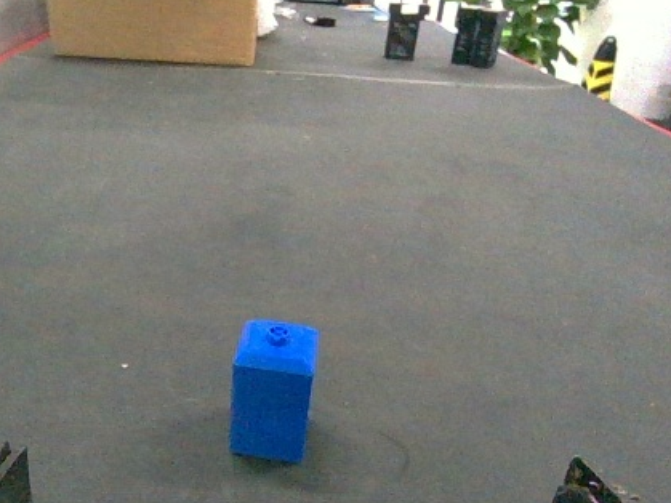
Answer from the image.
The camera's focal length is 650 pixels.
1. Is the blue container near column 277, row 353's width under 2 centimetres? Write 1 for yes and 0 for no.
0
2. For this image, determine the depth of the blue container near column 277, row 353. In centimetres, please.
36.1
